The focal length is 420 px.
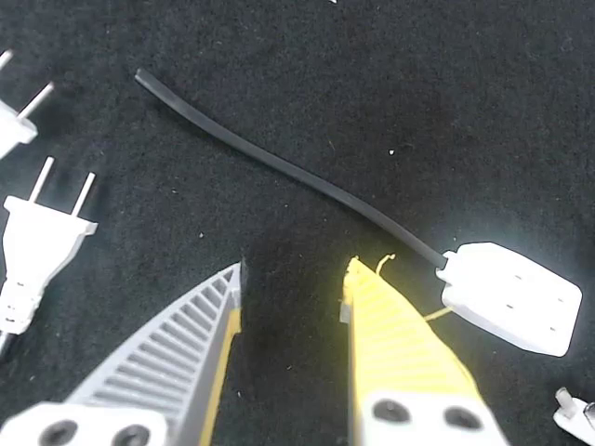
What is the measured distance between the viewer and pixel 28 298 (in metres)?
0.13

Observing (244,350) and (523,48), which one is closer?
(244,350)

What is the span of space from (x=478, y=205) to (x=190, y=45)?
13.6 cm

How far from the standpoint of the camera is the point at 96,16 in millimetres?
154

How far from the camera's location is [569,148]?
20.2 centimetres

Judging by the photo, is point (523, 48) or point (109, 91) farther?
point (523, 48)

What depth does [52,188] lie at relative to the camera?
0.466 feet

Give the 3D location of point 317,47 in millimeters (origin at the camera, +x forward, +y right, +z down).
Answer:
(175, 13, -70)

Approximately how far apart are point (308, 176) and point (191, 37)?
6.9 centimetres

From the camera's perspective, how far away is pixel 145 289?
145mm

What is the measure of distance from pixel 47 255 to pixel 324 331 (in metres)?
0.10

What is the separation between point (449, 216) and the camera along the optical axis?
18.0 cm

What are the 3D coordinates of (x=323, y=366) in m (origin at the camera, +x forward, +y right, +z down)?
(0.158, 0.013, 0.055)

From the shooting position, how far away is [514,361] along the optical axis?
0.18 meters

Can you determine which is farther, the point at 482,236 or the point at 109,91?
the point at 482,236

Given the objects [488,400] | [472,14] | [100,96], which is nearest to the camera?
[100,96]

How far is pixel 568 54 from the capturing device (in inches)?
8.30

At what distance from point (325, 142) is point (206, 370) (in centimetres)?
10.6

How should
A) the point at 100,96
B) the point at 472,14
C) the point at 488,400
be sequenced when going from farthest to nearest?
the point at 472,14
the point at 488,400
the point at 100,96

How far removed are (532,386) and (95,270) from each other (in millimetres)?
179

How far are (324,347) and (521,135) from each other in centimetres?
13.3

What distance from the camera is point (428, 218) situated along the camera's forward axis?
0.18 metres

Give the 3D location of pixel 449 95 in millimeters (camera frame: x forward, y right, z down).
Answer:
(189, 72, -54)
